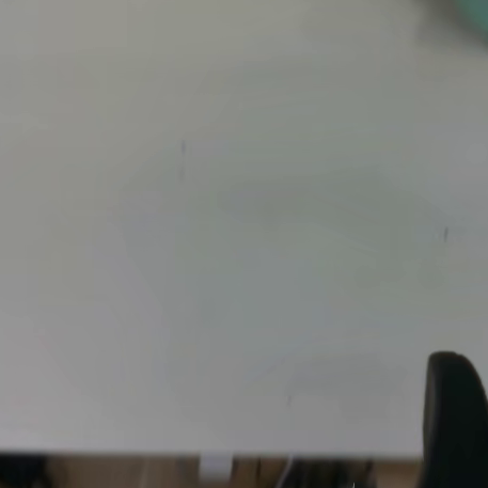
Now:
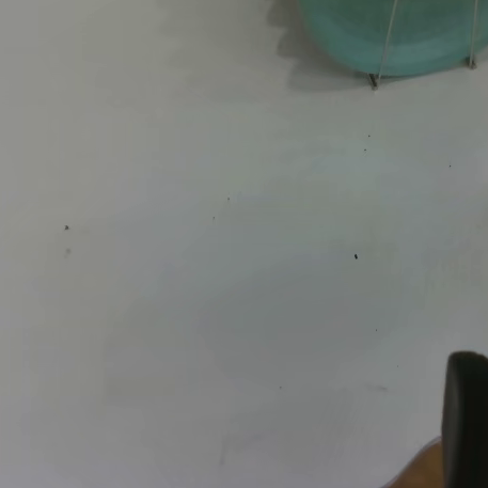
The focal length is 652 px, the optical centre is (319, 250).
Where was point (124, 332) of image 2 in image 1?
[220, 248]
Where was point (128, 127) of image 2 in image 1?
[253, 46]
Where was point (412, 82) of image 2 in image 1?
out of view
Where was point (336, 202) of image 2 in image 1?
[438, 167]
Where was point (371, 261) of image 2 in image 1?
[458, 233]
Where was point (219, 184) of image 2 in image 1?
[329, 124]
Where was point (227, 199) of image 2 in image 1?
[335, 141]
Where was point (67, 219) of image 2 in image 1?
[184, 128]
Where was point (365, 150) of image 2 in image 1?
[478, 119]
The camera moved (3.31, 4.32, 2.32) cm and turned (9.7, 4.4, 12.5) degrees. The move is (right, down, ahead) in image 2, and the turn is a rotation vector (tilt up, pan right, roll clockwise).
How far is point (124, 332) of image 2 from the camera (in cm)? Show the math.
In image 1: (220, 248)
Lens distortion: small
Without the rotation = (220, 248) rotated by (-9.7, -4.4, -12.5) degrees = (180, 387)
Parallax in x = 180 - 124 = 56 px
Pixels from centre = 180 - 319 = -139 px
Depth = (focal length * move right - pixels from centre * move ahead) / parallax = (652 * 3.31 - (-139) * 2.32) / 56 = (2158.12 - (-322.48)) / 56 = 2480.6 / 56 = 44.3 cm
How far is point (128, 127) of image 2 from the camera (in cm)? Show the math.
In image 1: (253, 46)
Lens distortion: small
Without the rotation = (253, 46) rotated by (-9.7, -4.4, -12.5) degrees = (175, 183)
Parallax in y = 183 - 127 = 56 px
Pixels from centre = 183 - 250 = -67 px
Depth = (focal length * move down - pixels from centre * move ahead) / parallax = (652 * 4.32 - (-67) * 2.32) / 56 = (2816.64 - (-155.44)) / 56 = 2972.08 / 56 = 53.1 cm
